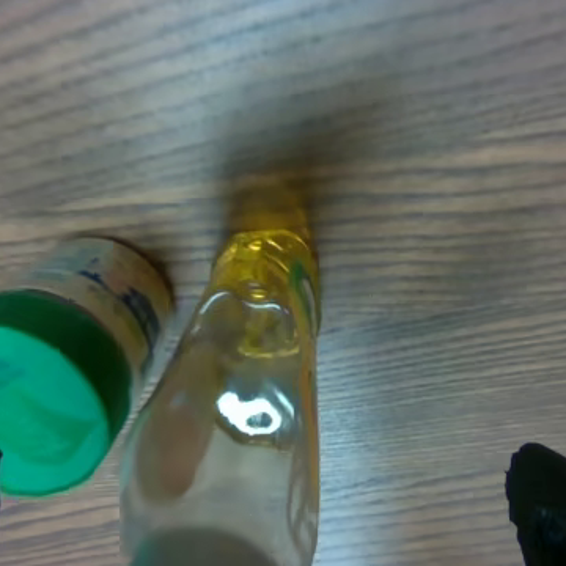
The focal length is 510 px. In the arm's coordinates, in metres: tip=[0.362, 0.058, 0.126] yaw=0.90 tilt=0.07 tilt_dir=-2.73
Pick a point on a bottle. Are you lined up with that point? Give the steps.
Bottle: at (219, 474)
Where the gripper would land: (266, 445)
Gap right in the image ≈ -0.009 m
Gap up in the image ≈ -0.002 m
Image right, in the arm's axes = (cos(yaw), sin(yaw)) = (cos(0.90), sin(0.90)) = (0.622, 0.783)
Image up, in the arm's axes = (-sin(yaw), cos(yaw)) = (-0.783, 0.622)
Move = gap right × image right + gap up × image up = -0.009 × (0.622, 0.783) + (-0.002) × (-0.783, 0.622) = (-0.004, -0.008) m
New position = tip + move = (0.362, 0.058) + (-0.004, -0.008) = (0.358, 0.050) m
Length of the move = √((-0.004)² + (-0.008)²) = 0.009 m
Lined up (within 0.02 m)? 0.009 < 0.02, so yes
